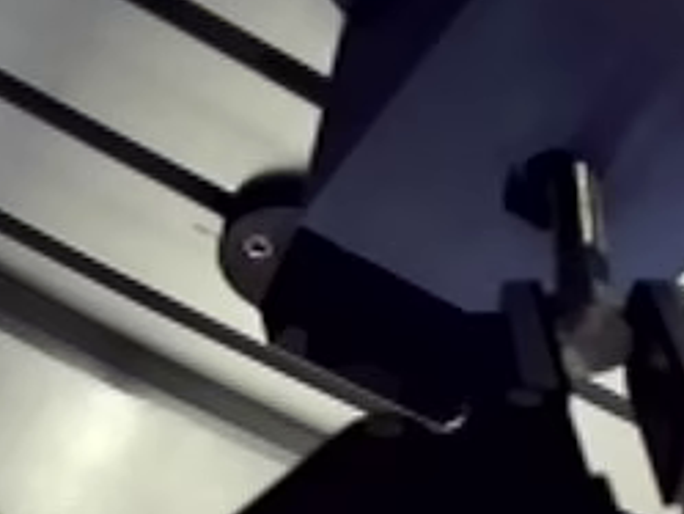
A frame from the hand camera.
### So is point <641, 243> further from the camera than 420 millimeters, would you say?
Nope

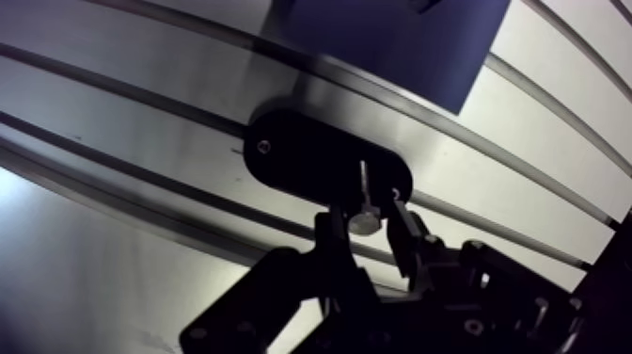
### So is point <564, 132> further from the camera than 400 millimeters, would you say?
Nope

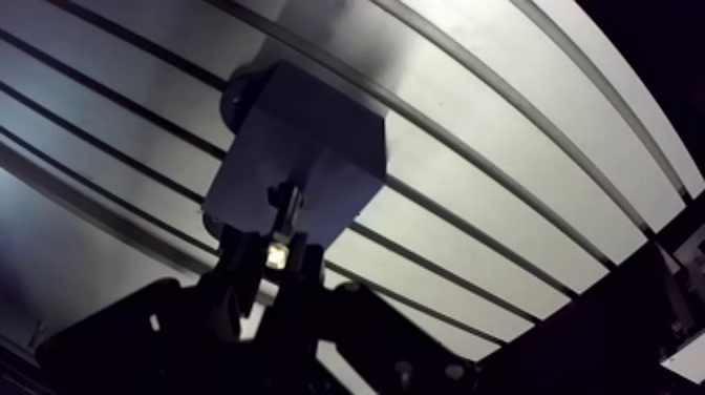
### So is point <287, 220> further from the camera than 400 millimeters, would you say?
Nope

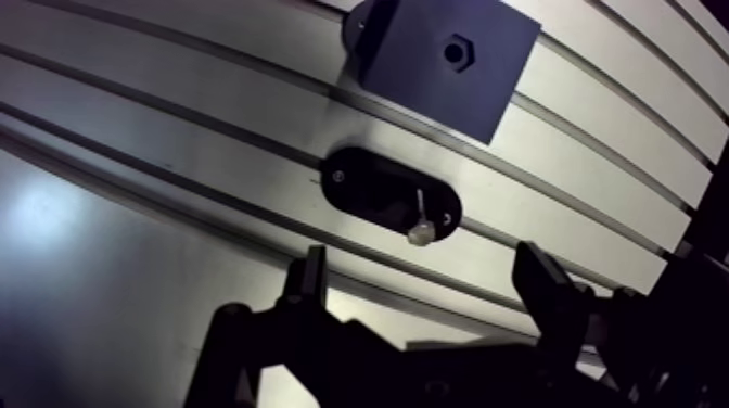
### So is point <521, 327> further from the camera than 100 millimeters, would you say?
Yep

